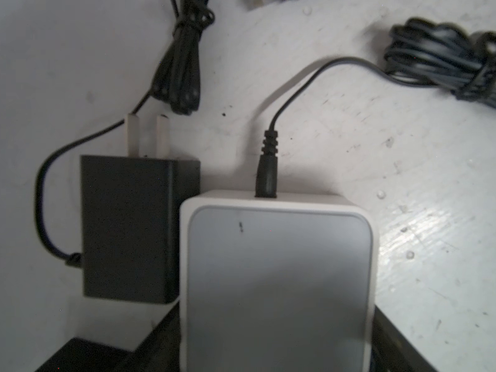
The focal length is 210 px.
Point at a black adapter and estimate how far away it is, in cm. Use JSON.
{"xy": [123, 265], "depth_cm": 7.3}
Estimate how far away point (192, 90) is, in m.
0.081
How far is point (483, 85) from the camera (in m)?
0.078
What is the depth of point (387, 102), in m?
0.088
